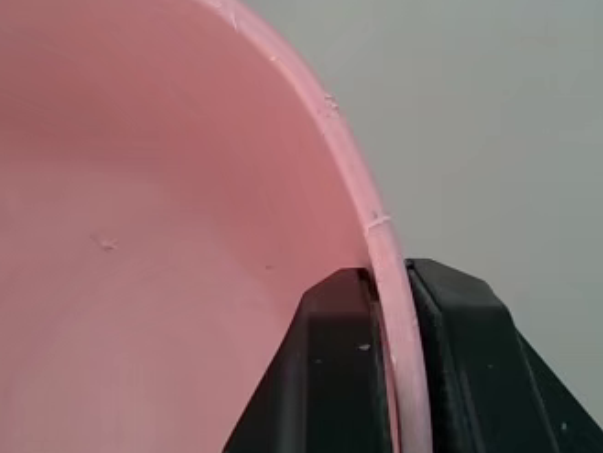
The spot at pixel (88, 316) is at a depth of 137 mm.
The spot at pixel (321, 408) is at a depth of 64 mm.
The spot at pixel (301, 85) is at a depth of 82 mm.
